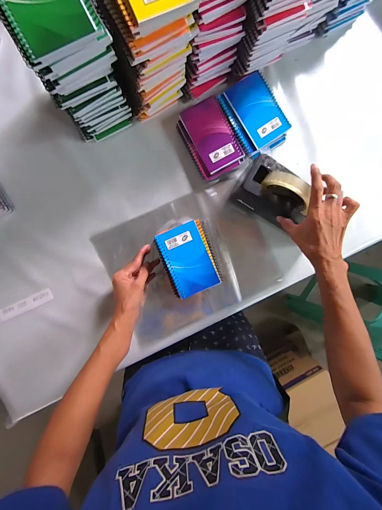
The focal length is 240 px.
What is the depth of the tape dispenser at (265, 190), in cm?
45.6
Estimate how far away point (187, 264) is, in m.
0.461
